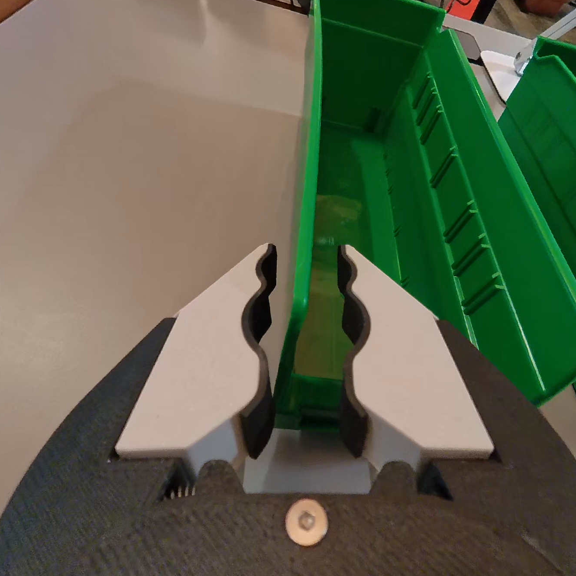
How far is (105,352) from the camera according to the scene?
183 mm

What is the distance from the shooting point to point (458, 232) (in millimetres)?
184

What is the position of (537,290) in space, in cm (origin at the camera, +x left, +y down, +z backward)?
(-9.9, 0.1, -13.0)

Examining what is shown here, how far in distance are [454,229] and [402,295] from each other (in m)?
0.107

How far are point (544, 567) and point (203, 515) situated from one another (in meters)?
0.047

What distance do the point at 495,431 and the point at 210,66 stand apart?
1.272 feet

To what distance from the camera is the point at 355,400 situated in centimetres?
7.1

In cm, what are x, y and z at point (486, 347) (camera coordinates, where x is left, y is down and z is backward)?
(-9.0, 2.7, -15.0)

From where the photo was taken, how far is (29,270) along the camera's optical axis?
201mm

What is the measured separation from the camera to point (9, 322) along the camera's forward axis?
18.4 centimetres

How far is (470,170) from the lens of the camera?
184 millimetres

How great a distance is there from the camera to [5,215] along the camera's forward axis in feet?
0.711

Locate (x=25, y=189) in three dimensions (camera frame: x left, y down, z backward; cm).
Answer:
(16.1, -6.2, -23.0)

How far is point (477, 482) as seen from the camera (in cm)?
5.7

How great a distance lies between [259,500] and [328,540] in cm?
1.1

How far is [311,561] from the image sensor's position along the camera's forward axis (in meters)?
0.047
